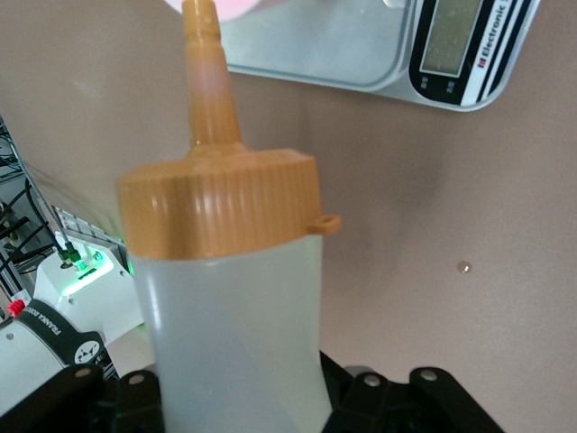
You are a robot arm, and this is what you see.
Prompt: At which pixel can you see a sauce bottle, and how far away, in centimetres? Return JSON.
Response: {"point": [229, 306], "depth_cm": 9.0}

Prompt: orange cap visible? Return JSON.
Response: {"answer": true}

